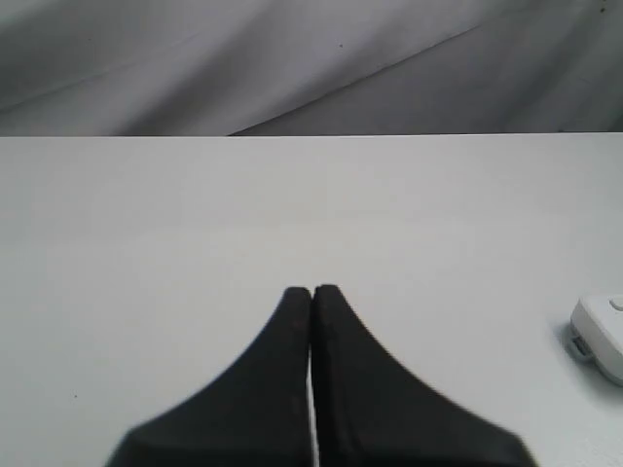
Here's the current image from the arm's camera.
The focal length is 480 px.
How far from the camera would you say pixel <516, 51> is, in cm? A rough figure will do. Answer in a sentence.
Pixel <516, 51> sits 94 cm from the camera.
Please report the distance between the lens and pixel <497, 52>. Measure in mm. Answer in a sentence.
From where the picture was taken, pixel <497, 52> is about 932 mm away.
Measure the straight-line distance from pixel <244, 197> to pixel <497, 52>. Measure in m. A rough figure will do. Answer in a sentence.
Measured in 3D, the distance from pixel <244, 197> to pixel <497, 52> is 0.65 m.
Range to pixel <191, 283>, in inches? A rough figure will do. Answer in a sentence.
The camera is separated from pixel <191, 283> by 17 in.
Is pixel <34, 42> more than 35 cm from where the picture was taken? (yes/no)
yes
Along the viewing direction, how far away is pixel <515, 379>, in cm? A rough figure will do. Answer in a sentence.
Along the camera's viewing axis, pixel <515, 379> is 33 cm out.
